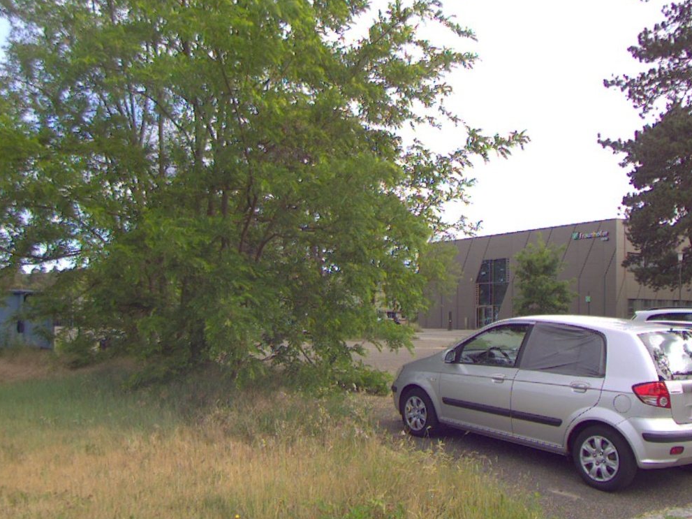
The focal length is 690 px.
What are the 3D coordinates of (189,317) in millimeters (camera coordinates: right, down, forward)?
(-2313, 821, 10045)

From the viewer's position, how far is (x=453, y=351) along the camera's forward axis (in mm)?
7703

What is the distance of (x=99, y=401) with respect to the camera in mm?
8414

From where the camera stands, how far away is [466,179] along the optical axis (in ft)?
42.8

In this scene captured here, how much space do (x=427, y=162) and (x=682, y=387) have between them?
211 inches

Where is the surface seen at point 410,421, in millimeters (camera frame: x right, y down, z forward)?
(771, 1866, 8163)

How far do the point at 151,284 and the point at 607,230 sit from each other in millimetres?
56712

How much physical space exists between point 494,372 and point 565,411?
93 centimetres

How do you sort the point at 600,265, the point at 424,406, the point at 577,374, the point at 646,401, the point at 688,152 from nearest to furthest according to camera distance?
the point at 646,401 < the point at 577,374 < the point at 424,406 < the point at 688,152 < the point at 600,265

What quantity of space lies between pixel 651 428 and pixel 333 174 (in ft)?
14.0

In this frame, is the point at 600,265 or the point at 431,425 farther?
the point at 600,265

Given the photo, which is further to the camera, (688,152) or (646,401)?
(688,152)

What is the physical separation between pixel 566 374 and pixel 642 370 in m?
0.68

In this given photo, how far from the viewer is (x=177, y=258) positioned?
26.8ft

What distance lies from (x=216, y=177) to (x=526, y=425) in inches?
213

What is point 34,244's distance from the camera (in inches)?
510

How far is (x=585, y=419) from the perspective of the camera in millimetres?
6280

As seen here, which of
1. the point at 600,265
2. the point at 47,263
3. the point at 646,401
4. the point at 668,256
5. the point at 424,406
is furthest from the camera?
the point at 600,265

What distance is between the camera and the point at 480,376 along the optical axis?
7293 mm

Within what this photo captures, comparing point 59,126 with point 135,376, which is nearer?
point 135,376

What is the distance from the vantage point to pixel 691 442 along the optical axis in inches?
244

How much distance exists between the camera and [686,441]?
242 inches

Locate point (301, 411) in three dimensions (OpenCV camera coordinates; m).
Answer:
(-0.48, 1.58, 7.32)
